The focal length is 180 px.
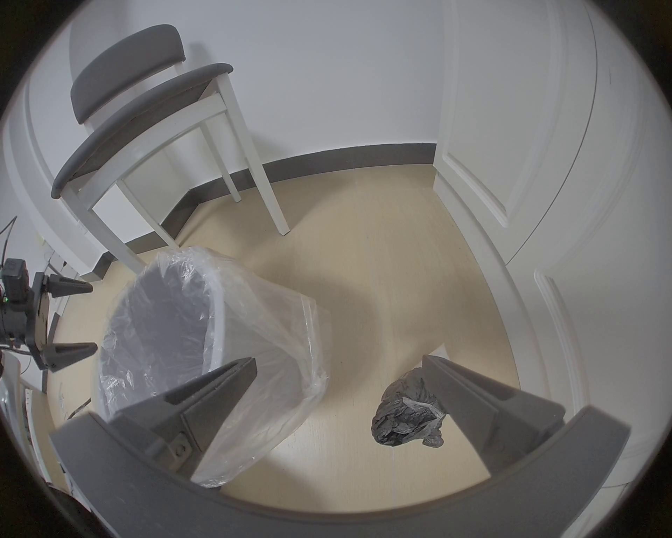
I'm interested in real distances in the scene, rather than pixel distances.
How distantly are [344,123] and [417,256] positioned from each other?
21.59 inches

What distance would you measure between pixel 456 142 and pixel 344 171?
458 mm

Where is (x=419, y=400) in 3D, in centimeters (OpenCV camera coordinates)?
(7.9, 12.4, 14.1)

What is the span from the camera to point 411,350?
0.297m

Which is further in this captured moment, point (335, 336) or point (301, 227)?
point (301, 227)

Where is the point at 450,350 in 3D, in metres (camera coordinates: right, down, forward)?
(0.211, 0.147, 0.283)

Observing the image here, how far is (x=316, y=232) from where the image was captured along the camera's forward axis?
1.655 feet

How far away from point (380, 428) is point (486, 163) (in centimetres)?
45.8

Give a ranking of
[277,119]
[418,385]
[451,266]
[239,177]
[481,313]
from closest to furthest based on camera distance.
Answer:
[418,385], [481,313], [451,266], [277,119], [239,177]

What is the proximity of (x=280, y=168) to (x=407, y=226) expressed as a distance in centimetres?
56.7

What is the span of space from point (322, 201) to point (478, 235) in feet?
1.548

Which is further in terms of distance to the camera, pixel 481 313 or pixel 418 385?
pixel 481 313

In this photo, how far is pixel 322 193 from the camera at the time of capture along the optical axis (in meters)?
0.619

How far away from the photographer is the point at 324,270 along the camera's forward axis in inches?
16.77

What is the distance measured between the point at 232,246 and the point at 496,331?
0.731 m

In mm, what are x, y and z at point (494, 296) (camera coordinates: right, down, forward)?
(344, 58, 314)

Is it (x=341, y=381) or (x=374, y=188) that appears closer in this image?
(x=341, y=381)

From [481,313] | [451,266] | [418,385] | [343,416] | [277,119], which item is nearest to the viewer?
[418,385]

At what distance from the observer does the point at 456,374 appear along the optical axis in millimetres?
63

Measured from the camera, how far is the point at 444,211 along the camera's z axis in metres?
0.489

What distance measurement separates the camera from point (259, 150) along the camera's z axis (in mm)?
618

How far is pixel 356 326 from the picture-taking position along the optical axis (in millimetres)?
340

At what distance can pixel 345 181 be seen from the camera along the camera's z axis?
651 mm
